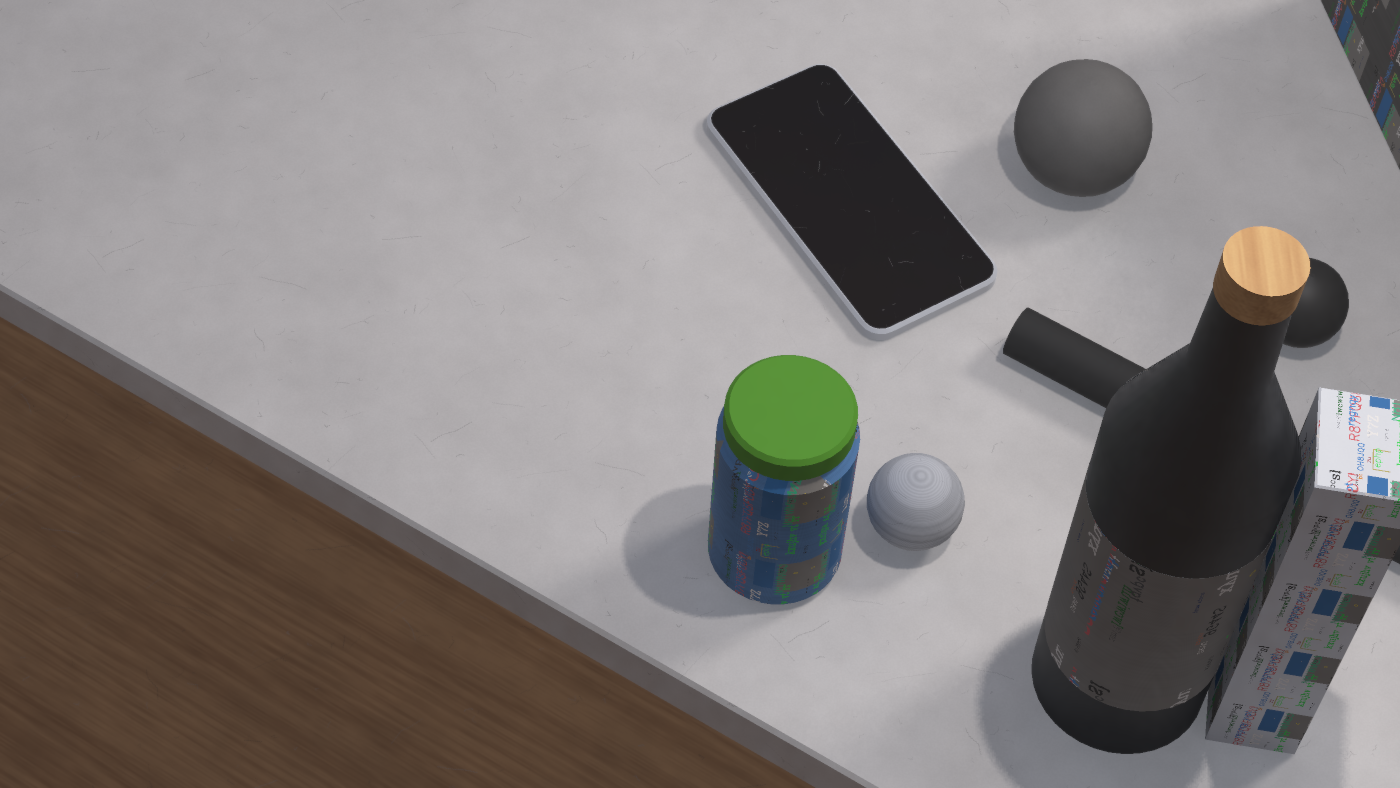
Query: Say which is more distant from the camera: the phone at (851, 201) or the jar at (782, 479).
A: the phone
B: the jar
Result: A
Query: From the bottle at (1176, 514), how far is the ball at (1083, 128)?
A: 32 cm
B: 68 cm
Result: A
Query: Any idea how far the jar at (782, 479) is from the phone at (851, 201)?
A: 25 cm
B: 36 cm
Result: A
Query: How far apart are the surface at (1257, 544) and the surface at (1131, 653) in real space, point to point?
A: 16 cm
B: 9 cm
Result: B
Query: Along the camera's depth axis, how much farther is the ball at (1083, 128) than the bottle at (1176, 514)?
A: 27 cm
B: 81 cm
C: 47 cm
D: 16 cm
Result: A
